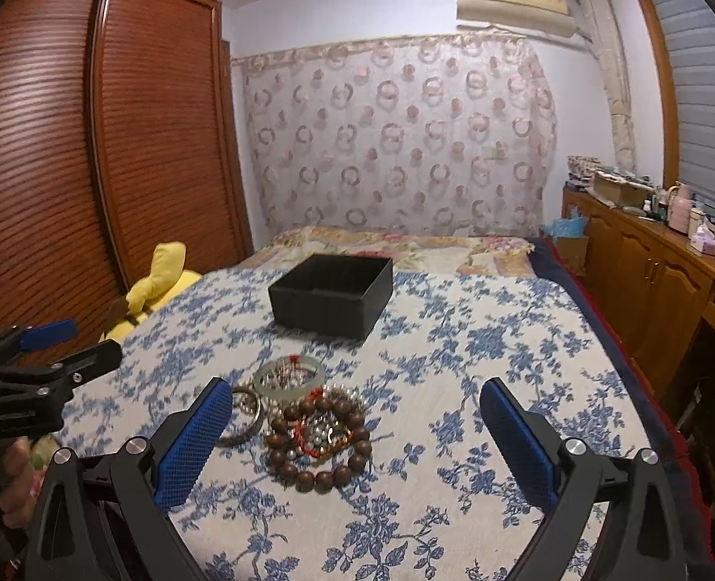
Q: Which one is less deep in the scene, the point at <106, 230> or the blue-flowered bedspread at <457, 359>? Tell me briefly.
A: The blue-flowered bedspread at <457, 359>, it seems.
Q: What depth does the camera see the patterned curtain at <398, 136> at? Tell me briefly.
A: The patterned curtain at <398, 136> sits about 195cm away.
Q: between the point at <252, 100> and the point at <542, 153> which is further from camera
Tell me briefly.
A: The point at <252, 100> is farther.
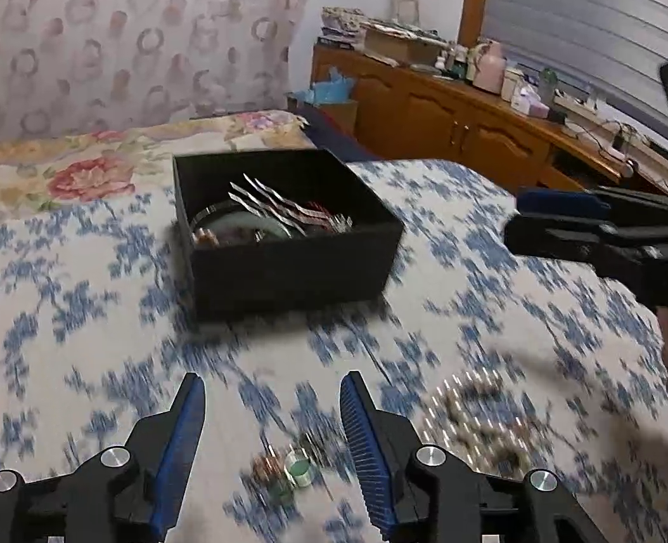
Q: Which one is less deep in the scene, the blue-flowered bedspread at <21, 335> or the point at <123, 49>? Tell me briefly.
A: The blue-flowered bedspread at <21, 335>, it seems.
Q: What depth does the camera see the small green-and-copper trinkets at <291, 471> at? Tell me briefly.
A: The small green-and-copper trinkets at <291, 471> sits about 16cm away.
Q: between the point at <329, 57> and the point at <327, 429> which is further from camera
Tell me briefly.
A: The point at <329, 57> is farther.
